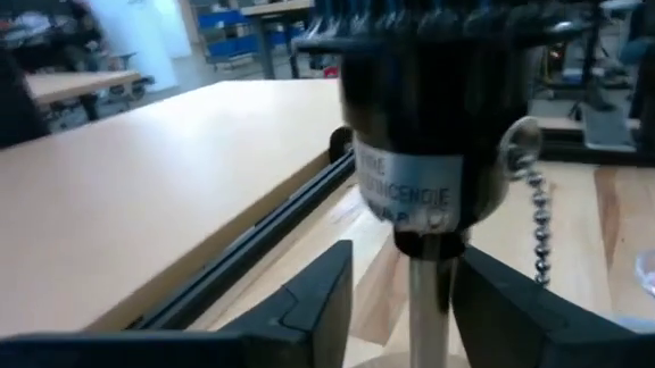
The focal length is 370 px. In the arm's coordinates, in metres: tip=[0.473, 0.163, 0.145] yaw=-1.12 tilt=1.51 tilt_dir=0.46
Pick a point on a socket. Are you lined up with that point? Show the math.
Socket: at (427, 119)
Going straight down, the gripper lands: below the picture
Gap right in the picture ≈ 0.006 m
Gap up in the picture ≈ -0.027 m (measured parallel to the ground, though from here the point appears above the landing spot)
Picture right, in the arm's axes = (cos(yaw), sin(yaw)) = (cos(-1.12), sin(-1.12)) = (0.436, -0.900)
Picture up, in the arm's axes = (-sin(yaw), cos(yaw)) = (0.900, 0.436)
Move = gap right * picture right + gap up * picture up = 0.006 * (0.436, -0.900) + (-0.027) * (0.900, 0.436) = (-0.022, -0.017) m
Goal = tip + move = (0.473, 0.163) + (-0.022, -0.017) = (0.451, 0.146) m
Distance to move = sqrt((-0.022)^2 + (-0.017)^2) = 0.028 m
Lined up (within 0.02 m)? 0.028 >= 0.02, so no
